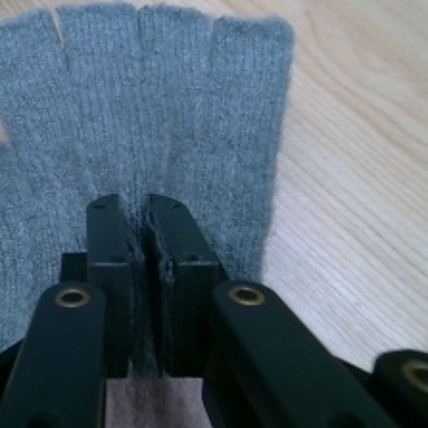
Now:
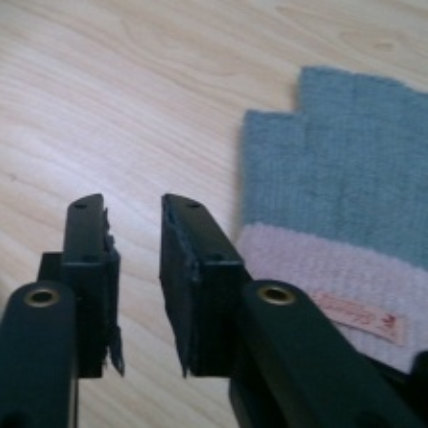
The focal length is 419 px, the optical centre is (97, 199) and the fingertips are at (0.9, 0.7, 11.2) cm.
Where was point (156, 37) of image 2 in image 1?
[355, 48]
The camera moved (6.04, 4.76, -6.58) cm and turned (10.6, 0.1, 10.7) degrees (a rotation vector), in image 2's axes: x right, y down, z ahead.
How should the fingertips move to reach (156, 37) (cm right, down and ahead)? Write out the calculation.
In image 1: (355, 48)
Lens distortion: small
Corrected for the turn = (355, 48) rotated by (-10.6, -0.1, -10.7) degrees = (316, 89)
Shift in x = 316 − 156 = 160 px
Pixels from centre = 316 − 97 = 219 px
Depth = (focal length × move right − pixels from centre × move ahead) ÷ shift = (419 × 6.04 − 219 × (-6.58)) ÷ 160 = (2530.76 − (-1441.02)) ÷ 160 = 3971.78 ÷ 160 = 24.8 cm
Right of the camera = (x − centre x) × depth ÷ focal length = (156 − 97) × 24.8 ÷ 419 = 3.5 cm
Down from the camera = (y − centre y) × depth ÷ focal length = (37 − 199) × 24.8 ÷ 419 = -9.6 cm
From the fingertips = (right, down, depth) − fingertips = (3.5, -9.6, 24.8) − (0.9, 0.7, 11.2) = (2.6, -10.3, 13.6) cm
Between the fingers? no
